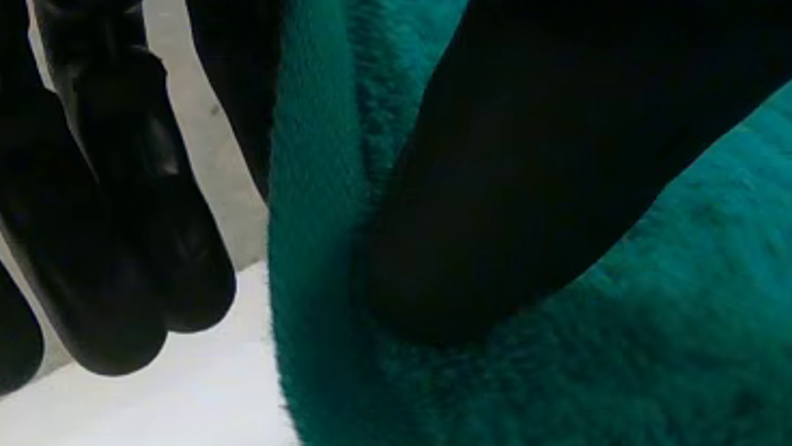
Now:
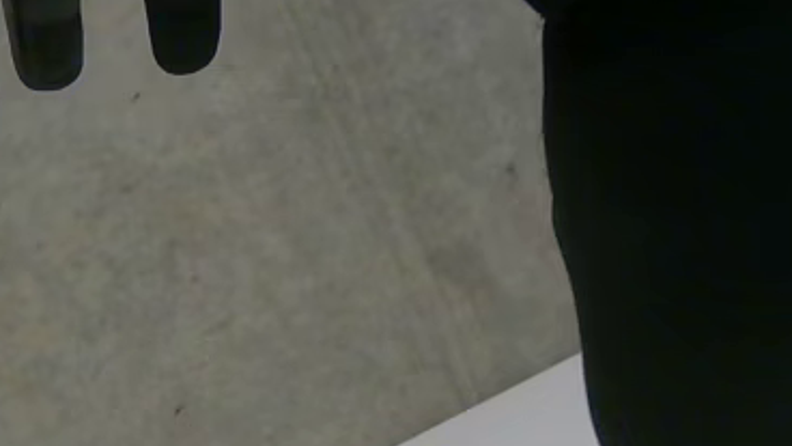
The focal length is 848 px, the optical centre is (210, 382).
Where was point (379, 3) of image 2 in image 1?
out of view
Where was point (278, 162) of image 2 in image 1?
out of view
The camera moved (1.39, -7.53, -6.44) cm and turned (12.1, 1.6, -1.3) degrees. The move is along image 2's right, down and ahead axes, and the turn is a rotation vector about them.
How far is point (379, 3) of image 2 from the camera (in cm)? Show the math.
In image 1: out of view, so can't triangulate
Depth ≈ 61.5 cm
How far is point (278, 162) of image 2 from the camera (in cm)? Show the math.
In image 1: out of view, so can't triangulate
Depth ≈ 61.7 cm
